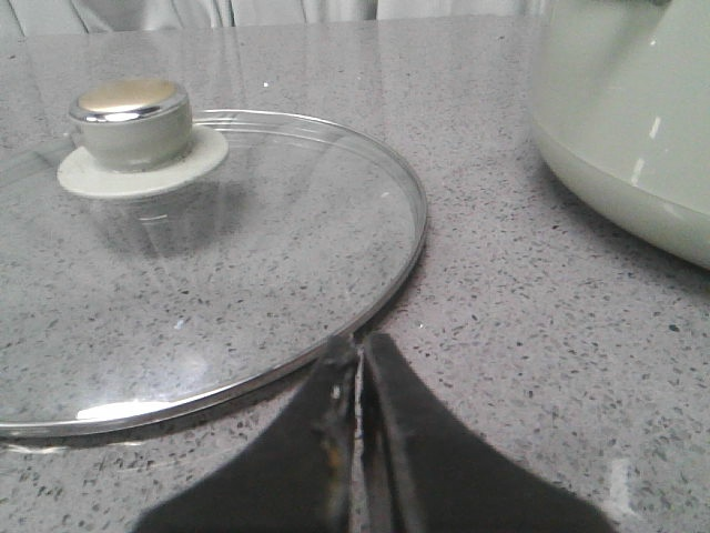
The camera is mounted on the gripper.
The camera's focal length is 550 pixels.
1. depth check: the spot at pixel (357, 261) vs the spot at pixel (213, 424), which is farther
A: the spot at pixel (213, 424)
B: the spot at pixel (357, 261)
B
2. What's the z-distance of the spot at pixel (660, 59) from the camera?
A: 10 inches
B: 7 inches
B
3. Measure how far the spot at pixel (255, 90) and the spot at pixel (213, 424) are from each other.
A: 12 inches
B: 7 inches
A
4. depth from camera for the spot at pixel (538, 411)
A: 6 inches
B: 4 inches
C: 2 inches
A
